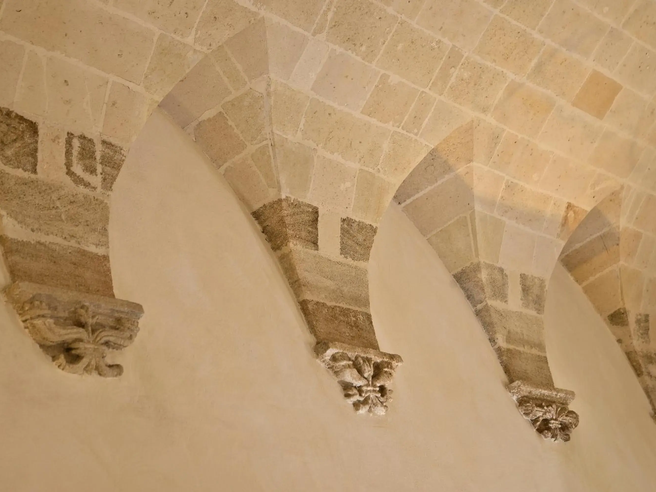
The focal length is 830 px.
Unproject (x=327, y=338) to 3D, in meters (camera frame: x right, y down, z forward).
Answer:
(0.00, 0.38, 3.39)

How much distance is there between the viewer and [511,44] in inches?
158

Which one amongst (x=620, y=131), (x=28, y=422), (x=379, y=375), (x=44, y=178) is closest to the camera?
(x=28, y=422)

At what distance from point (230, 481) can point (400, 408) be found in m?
1.01

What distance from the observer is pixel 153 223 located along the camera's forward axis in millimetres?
3199

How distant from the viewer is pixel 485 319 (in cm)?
434

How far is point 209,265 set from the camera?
3287 mm

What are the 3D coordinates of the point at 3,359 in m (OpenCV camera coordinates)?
(-0.97, 0.34, 2.48)

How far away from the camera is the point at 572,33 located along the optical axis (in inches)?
162

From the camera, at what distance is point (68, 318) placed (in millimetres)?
2632

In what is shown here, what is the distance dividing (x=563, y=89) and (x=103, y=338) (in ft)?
9.15

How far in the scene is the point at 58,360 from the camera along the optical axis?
2.56 m

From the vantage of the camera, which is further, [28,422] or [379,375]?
[379,375]

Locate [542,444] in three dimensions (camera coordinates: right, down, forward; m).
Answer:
(1.06, 0.98, 4.09)

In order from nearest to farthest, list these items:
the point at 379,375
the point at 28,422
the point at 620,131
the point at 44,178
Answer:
1. the point at 28,422
2. the point at 44,178
3. the point at 379,375
4. the point at 620,131

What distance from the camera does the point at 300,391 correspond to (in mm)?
3201

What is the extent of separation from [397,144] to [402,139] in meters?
0.03

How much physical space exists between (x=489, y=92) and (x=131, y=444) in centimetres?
250

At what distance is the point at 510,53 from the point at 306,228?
138cm

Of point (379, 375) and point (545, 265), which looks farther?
point (545, 265)

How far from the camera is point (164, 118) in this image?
11.8ft

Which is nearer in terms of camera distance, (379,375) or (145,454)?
(145,454)

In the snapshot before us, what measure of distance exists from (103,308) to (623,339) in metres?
3.60
